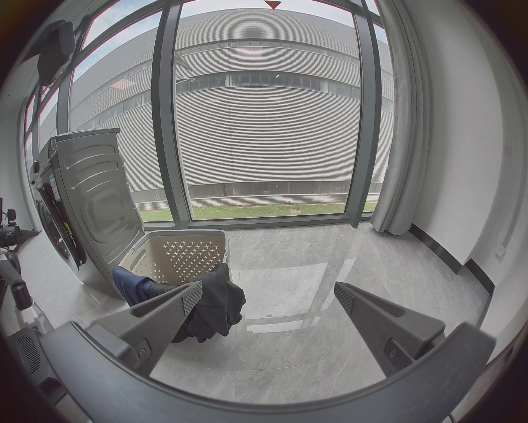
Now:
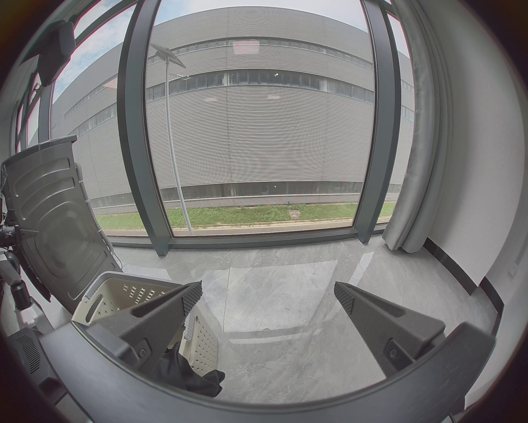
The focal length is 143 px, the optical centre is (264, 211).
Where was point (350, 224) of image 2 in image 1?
[342, 212]
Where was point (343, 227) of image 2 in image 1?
[335, 213]
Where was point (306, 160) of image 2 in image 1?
[302, 157]
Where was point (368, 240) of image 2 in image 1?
[358, 224]
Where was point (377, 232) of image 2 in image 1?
[365, 218]
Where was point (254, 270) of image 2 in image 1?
[261, 244]
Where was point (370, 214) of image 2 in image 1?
[357, 202]
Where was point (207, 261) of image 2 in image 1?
hidden
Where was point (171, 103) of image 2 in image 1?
[196, 109]
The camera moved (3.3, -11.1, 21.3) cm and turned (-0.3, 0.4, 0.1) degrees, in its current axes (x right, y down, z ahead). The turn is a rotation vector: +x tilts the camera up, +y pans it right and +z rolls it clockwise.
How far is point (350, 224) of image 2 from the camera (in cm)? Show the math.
In image 1: (342, 212)
Lens distortion: too large to triangulate
Depth by eye ≈ 106.5 cm
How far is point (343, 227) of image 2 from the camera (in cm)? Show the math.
In image 1: (335, 213)
Lens distortion: too large to triangulate
Depth by eye ≈ 106.7 cm
